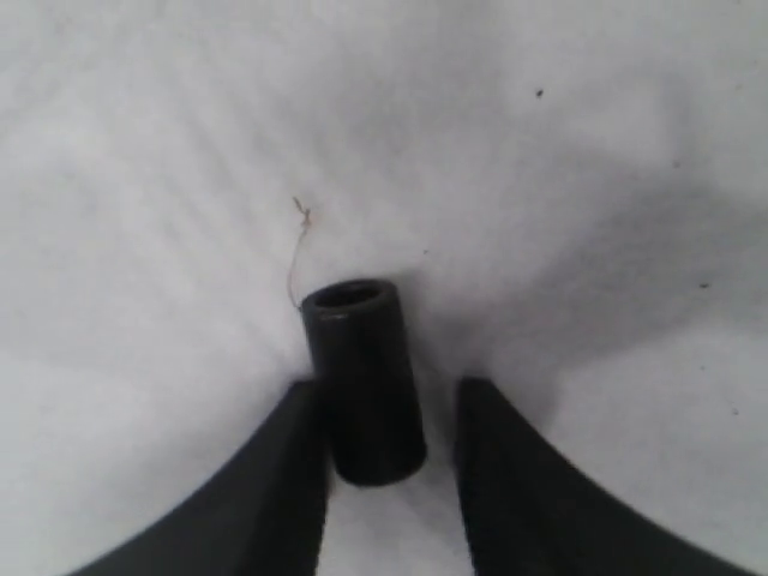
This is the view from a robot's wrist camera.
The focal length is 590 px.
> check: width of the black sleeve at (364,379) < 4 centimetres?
yes
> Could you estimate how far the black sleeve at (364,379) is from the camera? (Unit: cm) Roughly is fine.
10 centimetres
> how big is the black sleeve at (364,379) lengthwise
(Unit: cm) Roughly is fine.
4 centimetres
